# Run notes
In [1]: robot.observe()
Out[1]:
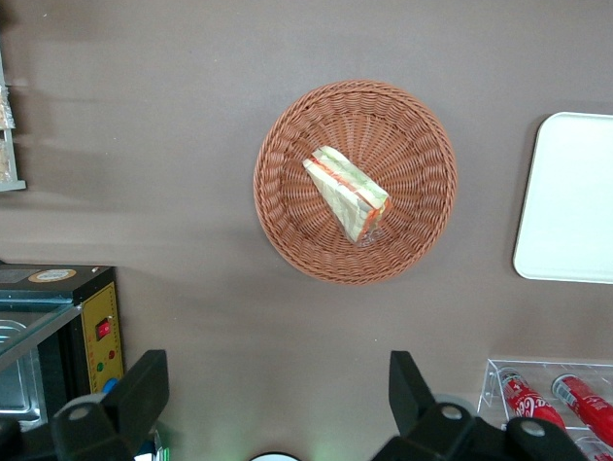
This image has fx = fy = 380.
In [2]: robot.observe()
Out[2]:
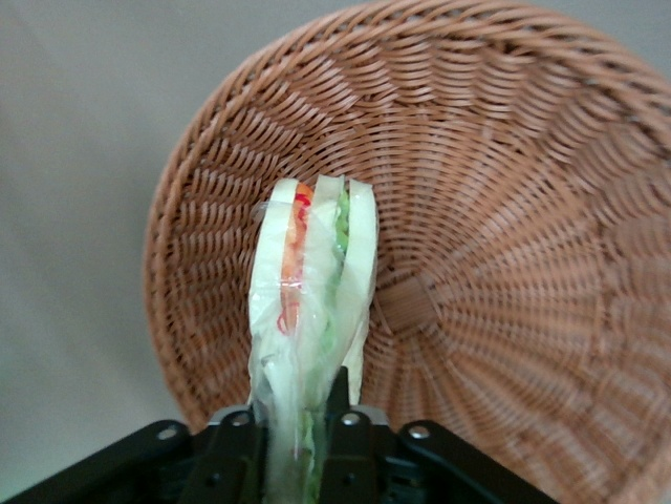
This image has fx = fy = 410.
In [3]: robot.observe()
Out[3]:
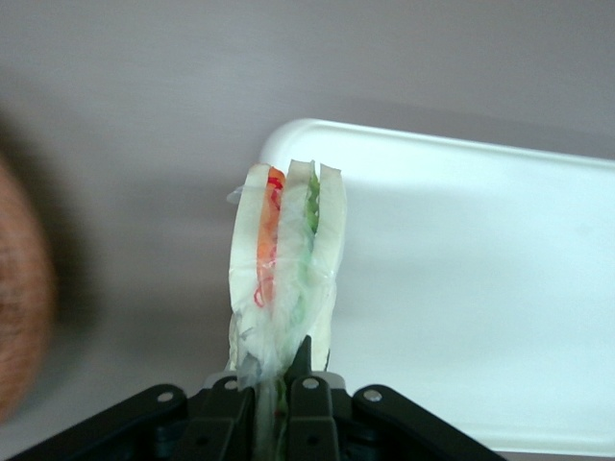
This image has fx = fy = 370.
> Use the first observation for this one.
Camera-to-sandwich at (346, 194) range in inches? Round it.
About 19 in
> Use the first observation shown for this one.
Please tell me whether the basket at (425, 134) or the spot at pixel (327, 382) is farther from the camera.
The spot at pixel (327, 382)
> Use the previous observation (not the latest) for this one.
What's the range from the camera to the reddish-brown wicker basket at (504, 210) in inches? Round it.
About 9 in
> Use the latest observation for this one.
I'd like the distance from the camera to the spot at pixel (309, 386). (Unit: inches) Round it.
About 5 in
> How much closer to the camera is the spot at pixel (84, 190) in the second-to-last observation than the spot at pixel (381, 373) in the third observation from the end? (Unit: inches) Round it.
14 in
